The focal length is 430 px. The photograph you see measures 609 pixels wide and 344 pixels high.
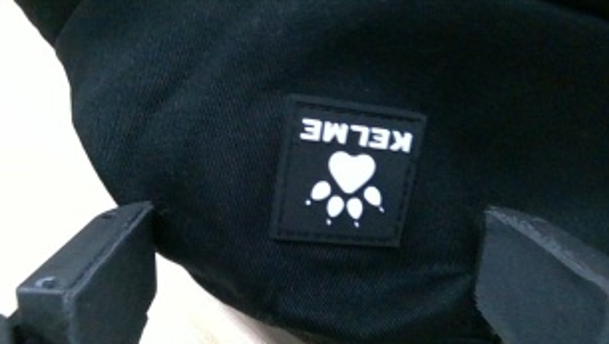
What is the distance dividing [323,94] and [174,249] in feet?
0.152

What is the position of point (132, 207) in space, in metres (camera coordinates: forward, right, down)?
(0.089, -0.036, 0.008)

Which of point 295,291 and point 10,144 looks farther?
point 10,144

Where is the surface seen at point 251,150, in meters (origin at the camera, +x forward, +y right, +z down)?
(0.081, -0.010, -0.004)

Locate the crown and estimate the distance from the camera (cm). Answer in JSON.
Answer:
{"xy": [408, 86], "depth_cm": 8.4}

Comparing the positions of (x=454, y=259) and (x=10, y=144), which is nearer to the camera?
(x=454, y=259)

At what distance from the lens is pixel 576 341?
6.9cm

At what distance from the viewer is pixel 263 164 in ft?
0.266

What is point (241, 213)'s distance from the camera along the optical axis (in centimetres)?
8.4

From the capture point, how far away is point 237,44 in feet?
0.261

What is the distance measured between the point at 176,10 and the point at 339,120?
0.038 metres

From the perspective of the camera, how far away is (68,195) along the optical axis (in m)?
0.211

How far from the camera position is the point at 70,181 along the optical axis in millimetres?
218

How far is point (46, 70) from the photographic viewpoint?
12.00 inches

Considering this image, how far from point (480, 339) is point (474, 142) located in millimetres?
45

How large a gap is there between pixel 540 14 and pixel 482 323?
0.064m

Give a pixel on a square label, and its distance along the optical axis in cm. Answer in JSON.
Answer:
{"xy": [349, 168], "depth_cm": 8.3}

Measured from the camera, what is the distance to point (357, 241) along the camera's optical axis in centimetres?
8.6

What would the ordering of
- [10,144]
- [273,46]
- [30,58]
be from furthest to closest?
1. [30,58]
2. [10,144]
3. [273,46]
